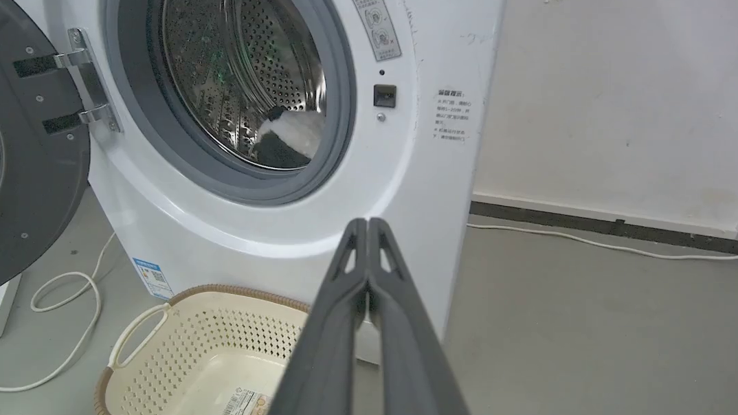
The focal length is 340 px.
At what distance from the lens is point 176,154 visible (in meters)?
0.475

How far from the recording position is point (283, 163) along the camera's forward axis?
575mm

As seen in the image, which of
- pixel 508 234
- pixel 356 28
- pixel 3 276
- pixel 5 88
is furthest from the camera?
pixel 508 234

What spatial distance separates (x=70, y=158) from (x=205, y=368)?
41.0 centimetres

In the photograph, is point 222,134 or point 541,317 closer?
point 222,134

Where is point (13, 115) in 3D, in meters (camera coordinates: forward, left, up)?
(0.380, 0.435, 0.113)

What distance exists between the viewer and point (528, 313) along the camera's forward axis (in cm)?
69.3

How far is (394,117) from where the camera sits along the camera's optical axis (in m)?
0.344

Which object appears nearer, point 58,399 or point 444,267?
point 444,267

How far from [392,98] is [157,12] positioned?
361mm

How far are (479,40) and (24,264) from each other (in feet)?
2.112

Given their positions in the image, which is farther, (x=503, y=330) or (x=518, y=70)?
(x=518, y=70)

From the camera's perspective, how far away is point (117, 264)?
2.726ft

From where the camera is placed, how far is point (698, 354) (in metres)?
0.602

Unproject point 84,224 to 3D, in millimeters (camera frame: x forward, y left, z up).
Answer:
(976, 867, -51)

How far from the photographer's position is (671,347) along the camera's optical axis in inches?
24.36

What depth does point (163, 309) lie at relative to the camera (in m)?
0.523

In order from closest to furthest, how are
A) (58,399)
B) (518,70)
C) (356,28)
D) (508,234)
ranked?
(356,28), (58,399), (518,70), (508,234)

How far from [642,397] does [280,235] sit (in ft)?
2.141

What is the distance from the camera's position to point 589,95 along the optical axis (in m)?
0.736

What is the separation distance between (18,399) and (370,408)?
0.634 metres

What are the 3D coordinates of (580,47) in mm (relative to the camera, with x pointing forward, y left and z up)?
(697, -439, 333)

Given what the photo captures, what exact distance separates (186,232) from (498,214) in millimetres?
779
